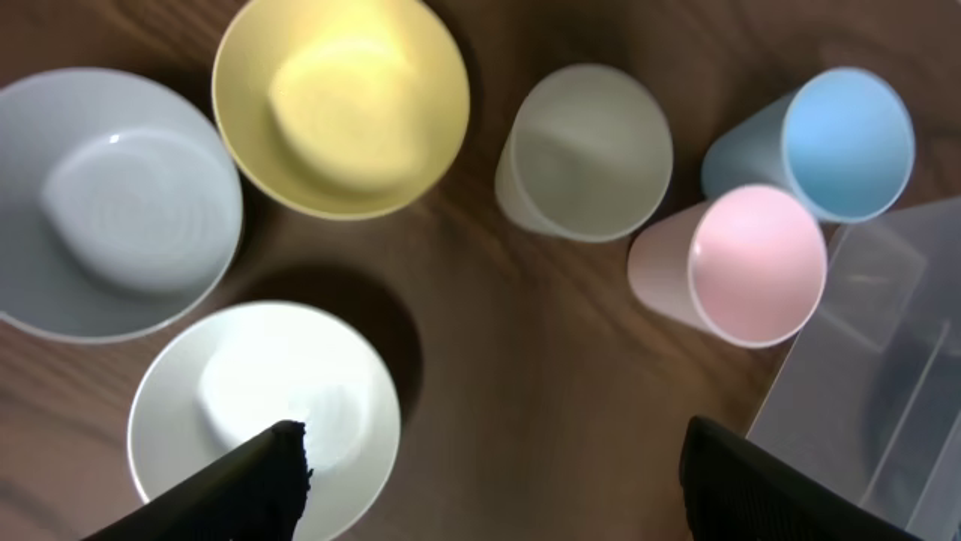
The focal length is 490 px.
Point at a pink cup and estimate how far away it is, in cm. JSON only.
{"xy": [729, 262], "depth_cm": 28.5}
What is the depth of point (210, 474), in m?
0.070
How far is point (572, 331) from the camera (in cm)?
30.0
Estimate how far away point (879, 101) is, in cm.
24.7
